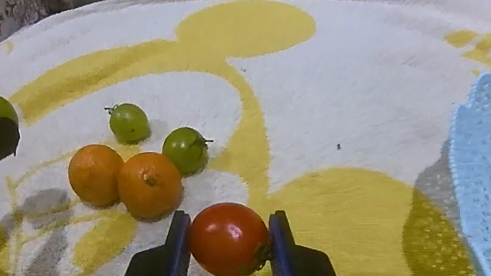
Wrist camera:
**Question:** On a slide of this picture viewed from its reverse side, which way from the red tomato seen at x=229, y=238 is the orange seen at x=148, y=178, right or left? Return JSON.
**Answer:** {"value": "right"}

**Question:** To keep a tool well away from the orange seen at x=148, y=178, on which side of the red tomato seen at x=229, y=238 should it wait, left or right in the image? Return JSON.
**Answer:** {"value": "right"}

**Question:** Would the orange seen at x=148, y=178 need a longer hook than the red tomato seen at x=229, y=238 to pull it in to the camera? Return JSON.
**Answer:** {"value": "yes"}

